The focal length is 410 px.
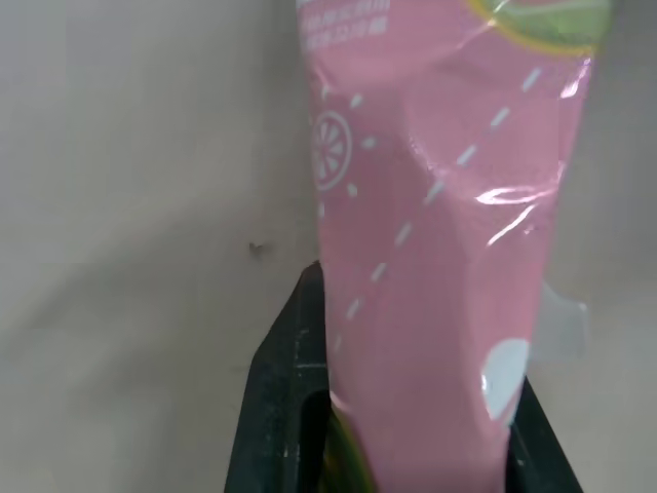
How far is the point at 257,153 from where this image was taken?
103 mm

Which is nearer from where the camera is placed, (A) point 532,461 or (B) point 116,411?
(A) point 532,461

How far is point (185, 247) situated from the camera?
10.6cm

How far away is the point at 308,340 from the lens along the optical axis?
65mm

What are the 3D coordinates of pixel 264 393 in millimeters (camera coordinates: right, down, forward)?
(-10, 22, 61)

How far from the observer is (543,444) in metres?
0.061

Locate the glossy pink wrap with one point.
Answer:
(441,227)

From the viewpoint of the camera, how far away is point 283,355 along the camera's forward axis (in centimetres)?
6.4

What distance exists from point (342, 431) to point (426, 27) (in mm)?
61

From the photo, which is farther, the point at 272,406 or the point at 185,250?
the point at 185,250

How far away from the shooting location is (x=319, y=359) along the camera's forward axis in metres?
0.063

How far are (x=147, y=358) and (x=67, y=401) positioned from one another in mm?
27

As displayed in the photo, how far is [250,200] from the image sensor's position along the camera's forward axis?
0.104m

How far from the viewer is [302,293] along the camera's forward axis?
2.84 inches

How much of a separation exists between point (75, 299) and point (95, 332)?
0.036ft

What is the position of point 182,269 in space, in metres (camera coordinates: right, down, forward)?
(-0.038, 0.006, 0.106)
